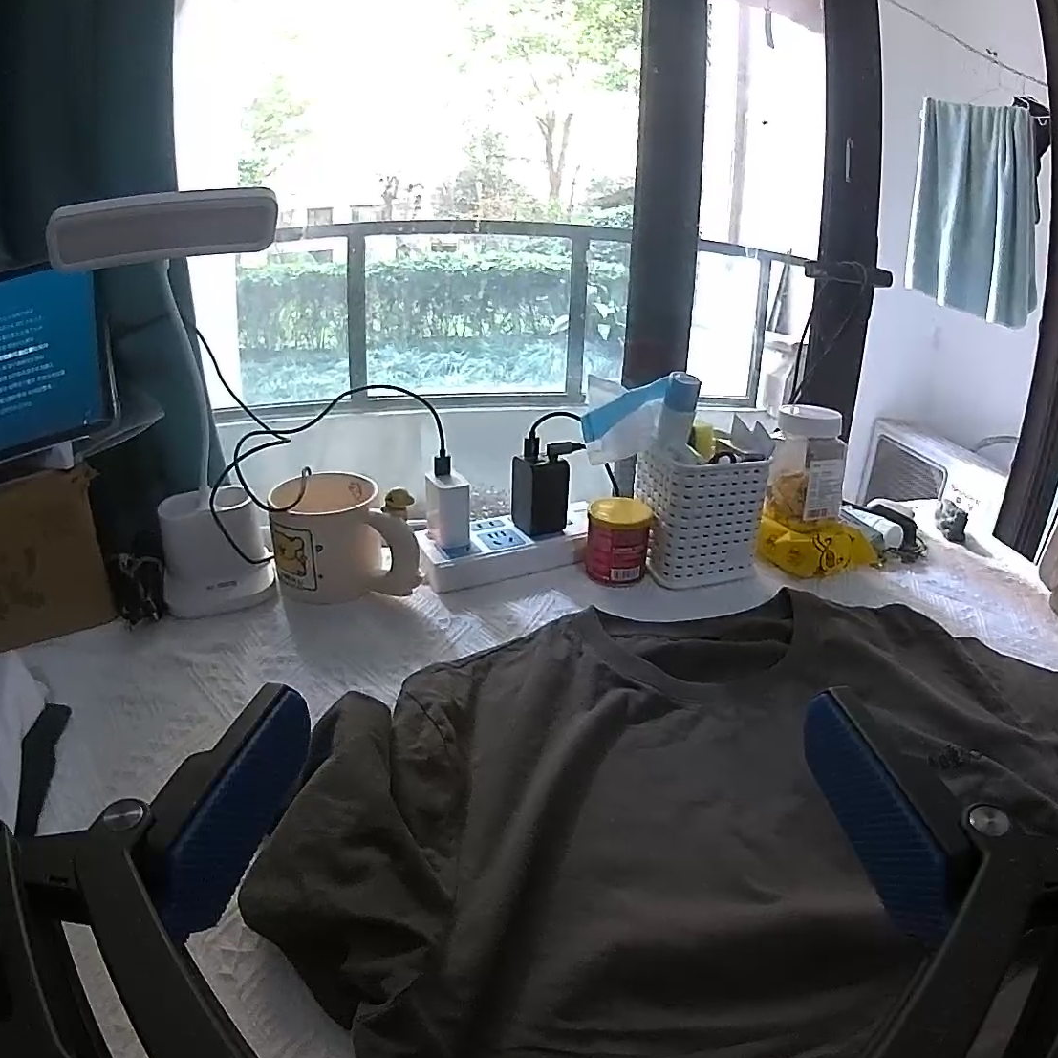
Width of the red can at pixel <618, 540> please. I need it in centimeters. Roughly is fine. 5 centimeters
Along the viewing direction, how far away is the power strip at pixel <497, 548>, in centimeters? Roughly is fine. 51 centimeters
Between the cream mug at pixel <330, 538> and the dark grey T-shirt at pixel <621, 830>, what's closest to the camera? the dark grey T-shirt
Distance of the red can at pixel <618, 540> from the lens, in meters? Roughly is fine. 0.49 meters
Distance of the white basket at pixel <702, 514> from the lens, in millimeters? 478 millimeters
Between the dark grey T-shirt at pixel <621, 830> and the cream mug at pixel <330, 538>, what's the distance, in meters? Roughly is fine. 0.30 meters
